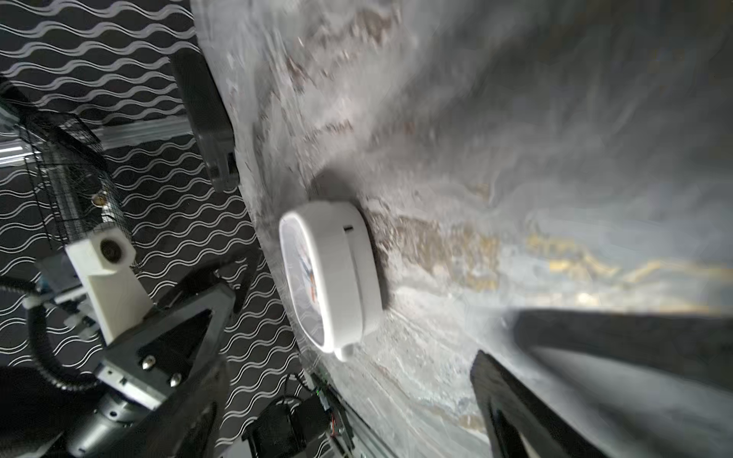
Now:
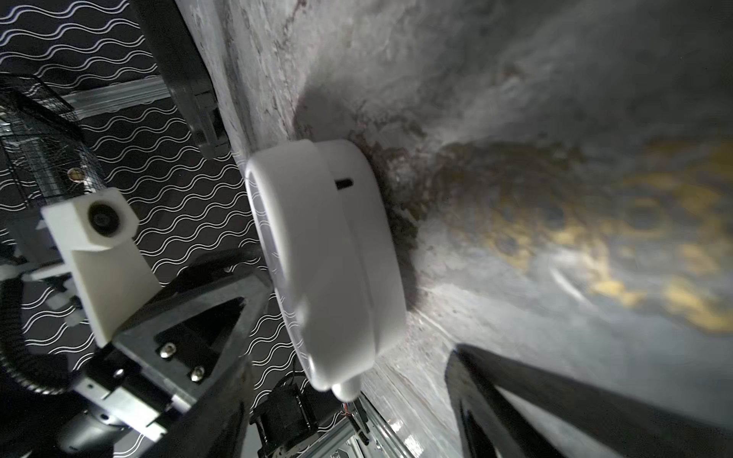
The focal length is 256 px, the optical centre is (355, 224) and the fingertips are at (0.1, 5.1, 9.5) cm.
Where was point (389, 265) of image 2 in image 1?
[373, 279]
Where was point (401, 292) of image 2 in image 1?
[379, 296]
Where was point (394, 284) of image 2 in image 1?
[375, 291]
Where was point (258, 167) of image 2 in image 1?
[301, 218]
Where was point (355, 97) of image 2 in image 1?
[356, 183]
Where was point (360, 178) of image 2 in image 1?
[357, 225]
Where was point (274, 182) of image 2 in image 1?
[314, 228]
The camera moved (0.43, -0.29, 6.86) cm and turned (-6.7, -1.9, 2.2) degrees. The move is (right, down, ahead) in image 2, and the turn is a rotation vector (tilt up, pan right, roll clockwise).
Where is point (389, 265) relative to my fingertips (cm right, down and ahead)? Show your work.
Same point in image 1: (373, 279)
Lens distortion: small, but non-square pixels can throw off triangulation
Depth: about 9.2 cm
Right of the camera = (x - centre x) * depth / focal length = (389 - 355) * 9.2 / 256 = 1.2 cm
Down from the camera = (y - centre y) * depth / focal length = (265 - 224) * 9.2 / 256 = 1.5 cm
From the fingertips = (right, down, depth) - fingertips = (1.2, 1.5, 9.2) - (0.1, 5.1, 9.5) = (1.1, -3.6, -0.3) cm
Between the fingers? no
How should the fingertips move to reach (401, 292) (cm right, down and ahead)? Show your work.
Same point in image 1: (379, 296)
Lens distortion: small, but non-square pixels can throw off triangulation
Depth: about 9.5 cm
Right of the camera = (x - centre x) * depth / focal length = (401 - 355) * 9.5 / 256 = 1.7 cm
Down from the camera = (y - centre y) * depth / focal length = (292 - 224) * 9.5 / 256 = 2.5 cm
From the fingertips = (right, down, depth) - fingertips = (1.7, 2.5, 9.5) - (0.1, 5.1, 9.5) = (1.6, -2.6, 0.0) cm
Between the fingers? no
